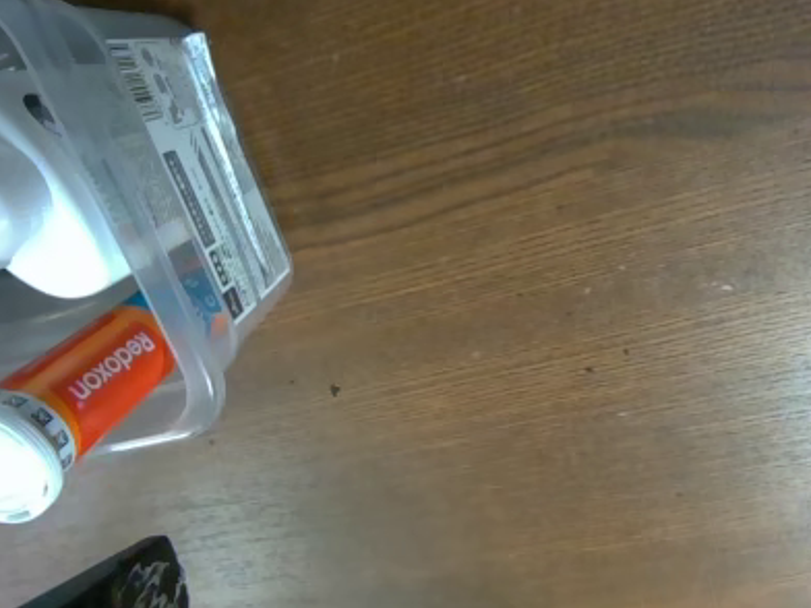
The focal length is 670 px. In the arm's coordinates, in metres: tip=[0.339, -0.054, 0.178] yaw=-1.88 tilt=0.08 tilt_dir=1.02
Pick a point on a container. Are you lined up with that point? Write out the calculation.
Container: at (110, 71)
Spot straight below the gripper: (543, 229)
Gap right in the picture ≈ -0.119 m
Gap up in the picture ≈ 0.062 m
Picture right, in the arm's axes = (cos(yaw), sin(yaw)) = (cos(-1.88), sin(-1.88)) = (-0.304, -0.953)
Picture up, in the arm's axes = (-sin(yaw), cos(yaw)) = (0.953, -0.304)
Move = gap right × picture right + gap up × picture up = -0.119 × (-0.304, -0.953) + 0.062 × (0.953, -0.304) = (0.095, 0.095) m
Target = tip + move = (0.339, -0.054) + (0.095, 0.095) = (0.434, 0.041) m
Length of the move = √(0.095² + 0.095²) = 0.134 m
Lined up (within 0.02 m)? 0.134 ≥ 0.02, so no
